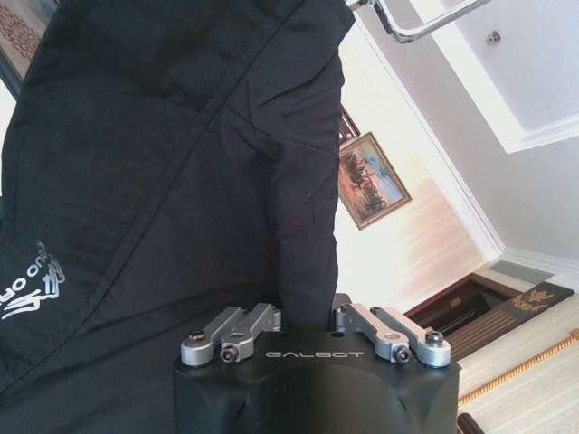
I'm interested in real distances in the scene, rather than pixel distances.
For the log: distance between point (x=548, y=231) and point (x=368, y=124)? about 72.3 in
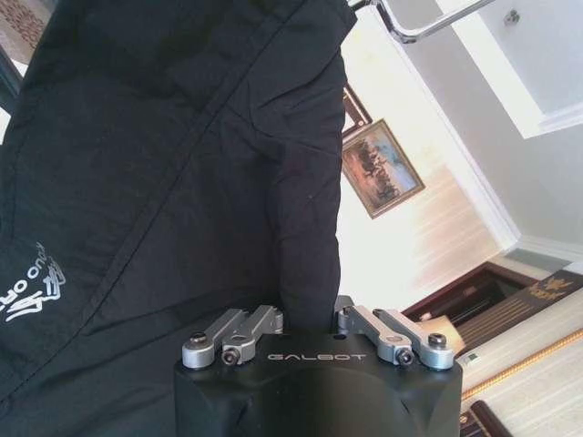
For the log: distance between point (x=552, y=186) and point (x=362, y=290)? about 74.5 in
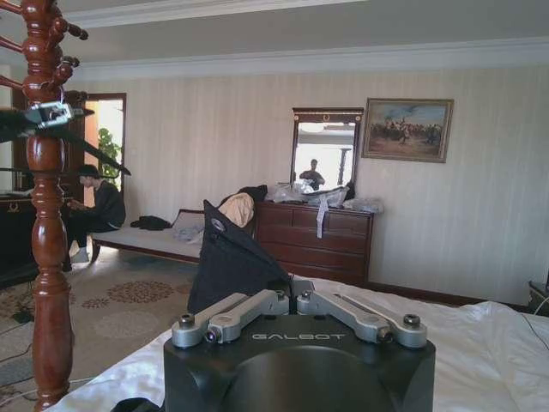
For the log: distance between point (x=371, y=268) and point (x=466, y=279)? about 36.2 in
